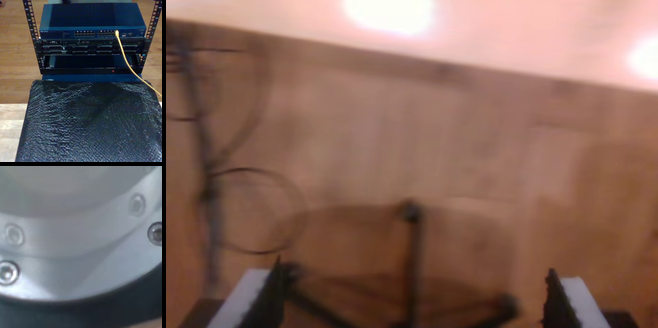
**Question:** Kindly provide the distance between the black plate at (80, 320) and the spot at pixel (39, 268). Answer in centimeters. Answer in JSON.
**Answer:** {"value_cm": 2.5}

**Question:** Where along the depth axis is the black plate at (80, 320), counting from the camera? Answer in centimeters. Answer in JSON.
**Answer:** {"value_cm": 17.0}

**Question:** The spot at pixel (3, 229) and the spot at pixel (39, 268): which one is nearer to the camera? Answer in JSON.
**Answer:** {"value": "spot at pixel (3, 229)"}

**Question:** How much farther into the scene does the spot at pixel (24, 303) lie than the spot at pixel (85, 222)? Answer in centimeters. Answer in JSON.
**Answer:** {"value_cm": 6.0}

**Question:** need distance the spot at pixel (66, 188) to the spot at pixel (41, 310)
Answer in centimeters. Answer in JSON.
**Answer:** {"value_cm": 8.3}

